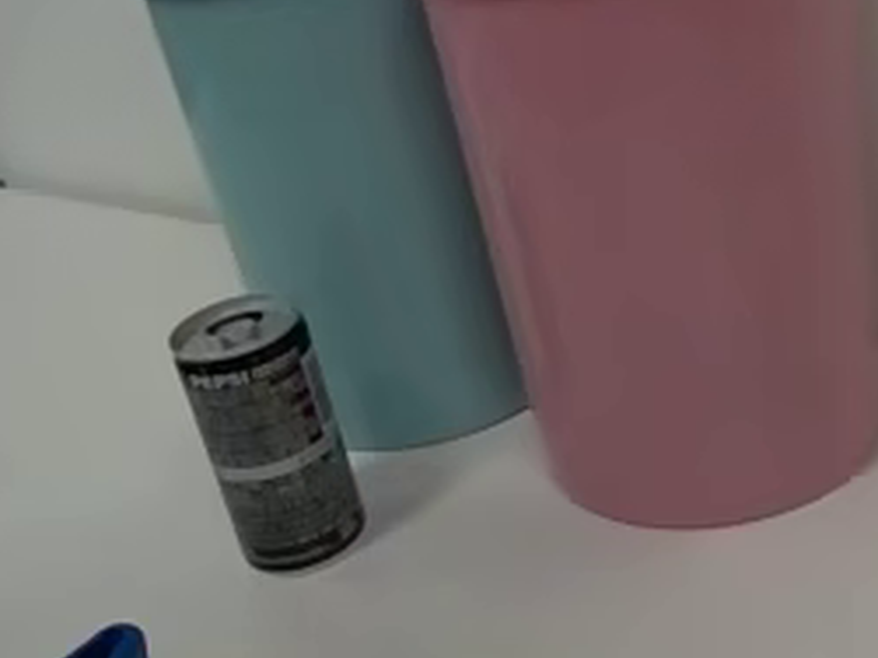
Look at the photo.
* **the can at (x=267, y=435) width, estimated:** 5.0 cm
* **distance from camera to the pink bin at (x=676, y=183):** 47.0 cm
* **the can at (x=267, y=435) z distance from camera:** 52.7 cm
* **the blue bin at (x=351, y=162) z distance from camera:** 56.8 cm
